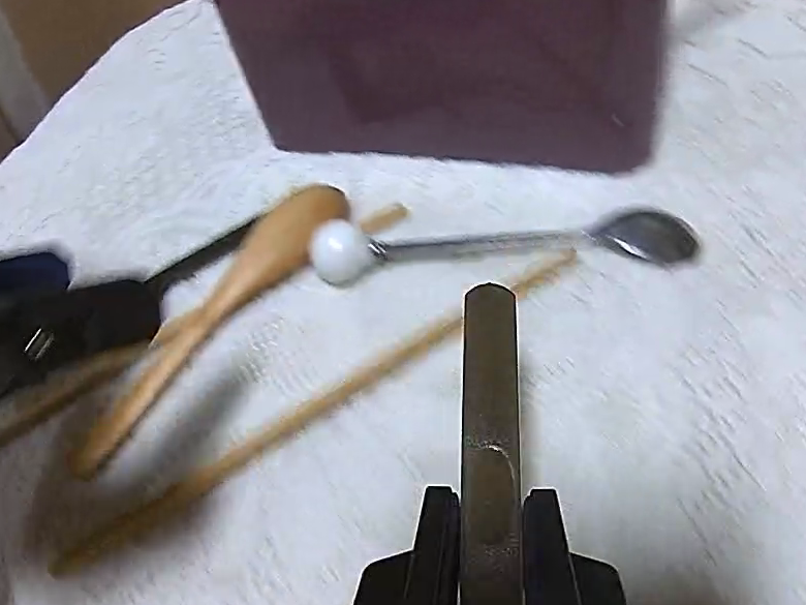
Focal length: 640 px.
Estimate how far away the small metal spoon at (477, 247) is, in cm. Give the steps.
Physical span ≈ 13.7 cm
Opposite edges: (310, 254), (697, 238)
Span in pixels = √((697 - 310)² + (254 - 238)²) = 387 px
Distance = focal length · physical span / span in pixels = 640 · 13.7 / 387 = 22.7 cm
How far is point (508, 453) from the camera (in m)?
0.132
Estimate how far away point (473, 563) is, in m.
0.121
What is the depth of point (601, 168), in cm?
23.9
